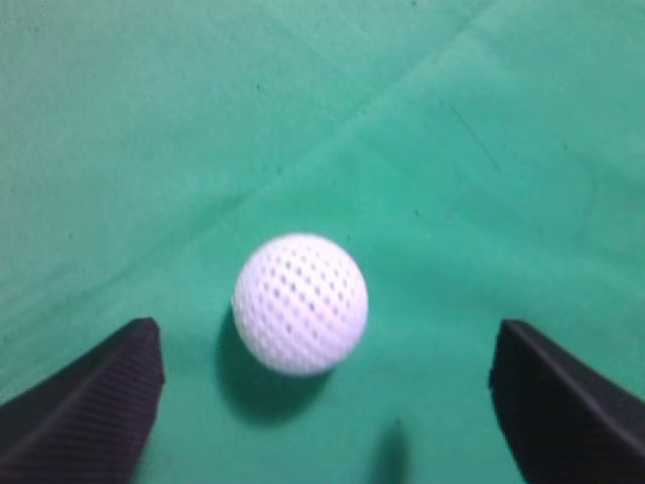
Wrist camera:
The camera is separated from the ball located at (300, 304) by 5 inches.
